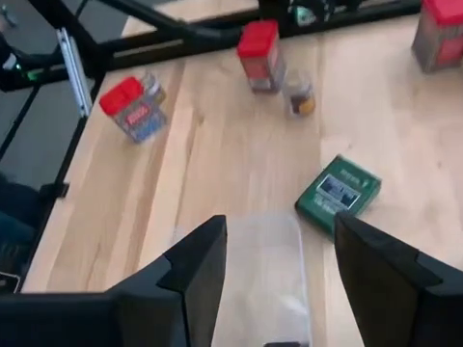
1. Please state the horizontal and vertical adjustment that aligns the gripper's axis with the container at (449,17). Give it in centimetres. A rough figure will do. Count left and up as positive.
[-21, 10]
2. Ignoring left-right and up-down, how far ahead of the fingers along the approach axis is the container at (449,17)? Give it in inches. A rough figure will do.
11
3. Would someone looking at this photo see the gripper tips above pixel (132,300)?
yes
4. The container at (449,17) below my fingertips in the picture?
no
